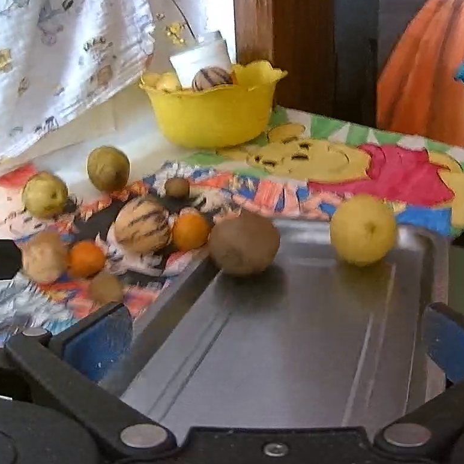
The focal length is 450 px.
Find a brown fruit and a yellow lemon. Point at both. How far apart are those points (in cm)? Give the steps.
Brown fruit: pixel (245, 244), depth ≈ 33.9 cm
Yellow lemon: pixel (362, 229), depth ≈ 33.3 cm
Difference across the image ≈ 8.9 cm
Depth difference = 33.9 − 33.3 = 0.6 cm
Total distance = √(difference across the image² + depth difference²) = √(8.9² + 0.6²) = 8.9 cm
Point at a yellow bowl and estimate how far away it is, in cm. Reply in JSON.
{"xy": [212, 118], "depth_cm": 58.0}
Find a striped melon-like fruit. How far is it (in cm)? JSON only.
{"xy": [143, 228], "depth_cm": 37.4}
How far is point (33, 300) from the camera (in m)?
0.33
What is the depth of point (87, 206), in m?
0.48
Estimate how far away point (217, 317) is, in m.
0.31
